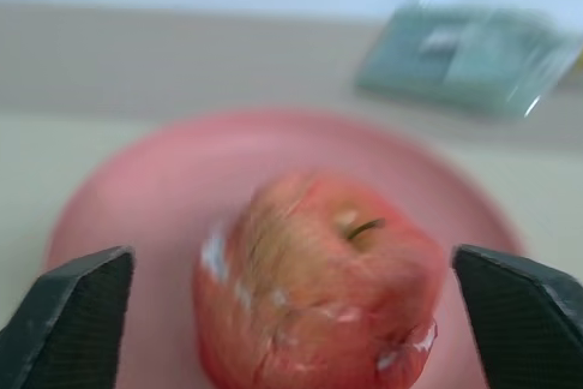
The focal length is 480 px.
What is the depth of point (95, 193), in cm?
23.1
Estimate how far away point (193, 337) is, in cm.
17.7
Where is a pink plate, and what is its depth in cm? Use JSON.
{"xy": [168, 208], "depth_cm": 23.7}
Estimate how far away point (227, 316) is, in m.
0.137
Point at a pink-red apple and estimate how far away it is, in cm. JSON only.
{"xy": [317, 298], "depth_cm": 12.3}
